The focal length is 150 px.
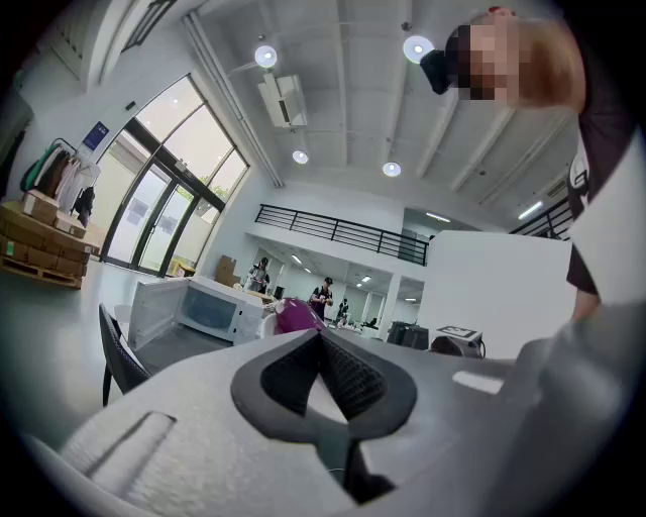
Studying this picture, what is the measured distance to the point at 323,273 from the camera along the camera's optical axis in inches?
257.57

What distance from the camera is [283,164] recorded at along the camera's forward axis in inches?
213.44

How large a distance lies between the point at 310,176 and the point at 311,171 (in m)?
0.265

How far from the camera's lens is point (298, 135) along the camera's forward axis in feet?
14.036

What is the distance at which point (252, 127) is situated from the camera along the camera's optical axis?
3.356 metres

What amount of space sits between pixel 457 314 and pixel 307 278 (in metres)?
5.458

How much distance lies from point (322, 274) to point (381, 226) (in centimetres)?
319.6

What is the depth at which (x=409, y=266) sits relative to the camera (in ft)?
13.670

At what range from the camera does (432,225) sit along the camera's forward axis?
488.3cm

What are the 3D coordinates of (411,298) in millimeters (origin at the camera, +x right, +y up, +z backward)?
(3715, -1705, -5672)

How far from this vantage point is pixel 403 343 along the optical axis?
2.636 meters

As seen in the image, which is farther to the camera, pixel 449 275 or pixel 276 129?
pixel 276 129

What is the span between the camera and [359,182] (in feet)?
16.587

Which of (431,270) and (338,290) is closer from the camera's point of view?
(431,270)

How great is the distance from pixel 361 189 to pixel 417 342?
15.678ft

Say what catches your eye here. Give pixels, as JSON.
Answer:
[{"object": "eggplant", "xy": [294, 315]}]

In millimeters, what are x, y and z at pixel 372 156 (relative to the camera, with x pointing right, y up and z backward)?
(1729, 3415, -4439)

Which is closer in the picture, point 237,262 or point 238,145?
point 238,145
